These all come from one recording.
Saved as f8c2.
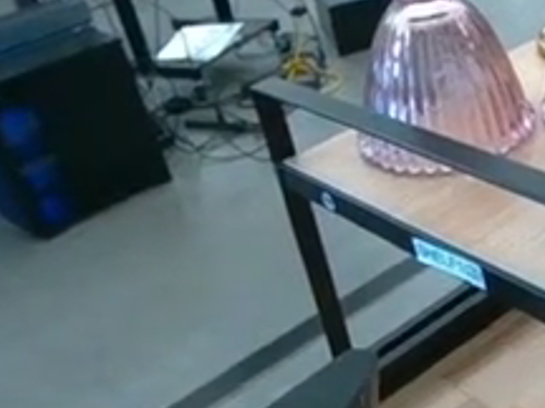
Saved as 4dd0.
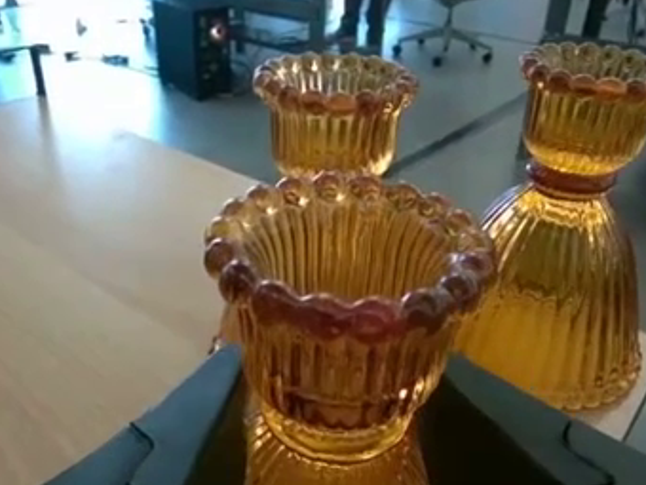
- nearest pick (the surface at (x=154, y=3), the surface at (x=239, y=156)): surface at (x=239, y=156)
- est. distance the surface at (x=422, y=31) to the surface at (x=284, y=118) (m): 4.48
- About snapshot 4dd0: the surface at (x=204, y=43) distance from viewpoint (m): 3.36
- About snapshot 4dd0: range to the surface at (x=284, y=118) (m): 0.15
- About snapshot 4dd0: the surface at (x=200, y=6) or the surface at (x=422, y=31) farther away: surface at (x=422, y=31)
